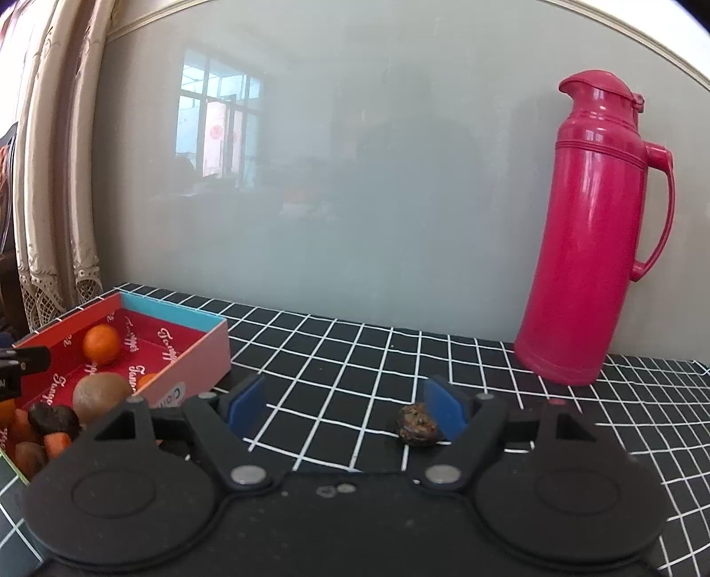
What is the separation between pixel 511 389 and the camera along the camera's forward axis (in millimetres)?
334

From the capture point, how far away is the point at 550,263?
344 millimetres

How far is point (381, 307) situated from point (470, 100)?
326 millimetres

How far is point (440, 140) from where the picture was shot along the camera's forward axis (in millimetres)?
392

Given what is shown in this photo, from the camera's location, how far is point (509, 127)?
0.363m

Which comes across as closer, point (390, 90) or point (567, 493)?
point (567, 493)

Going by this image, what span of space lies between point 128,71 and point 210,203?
1.247ft

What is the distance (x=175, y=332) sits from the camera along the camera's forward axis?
0.334 m

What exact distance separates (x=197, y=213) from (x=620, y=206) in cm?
60.5

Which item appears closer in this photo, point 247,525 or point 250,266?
point 247,525

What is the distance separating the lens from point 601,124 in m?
0.247

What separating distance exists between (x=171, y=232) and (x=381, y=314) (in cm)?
39.5

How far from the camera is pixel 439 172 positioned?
40.7cm

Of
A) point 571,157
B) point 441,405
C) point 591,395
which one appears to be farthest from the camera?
point 591,395

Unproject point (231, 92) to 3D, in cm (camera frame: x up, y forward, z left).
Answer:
(32.7, 42.1, 18.3)

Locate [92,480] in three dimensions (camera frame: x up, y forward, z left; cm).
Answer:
(-3.5, 4.3, 5.0)

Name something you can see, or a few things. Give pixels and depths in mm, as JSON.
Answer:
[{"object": "pink thermos", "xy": [590, 231], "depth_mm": 291}, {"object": "checked tablecloth", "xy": [346, 355], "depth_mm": 384}, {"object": "small dark shrivelled fruit", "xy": [417, 424], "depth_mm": 249}]

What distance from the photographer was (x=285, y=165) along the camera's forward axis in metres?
0.447
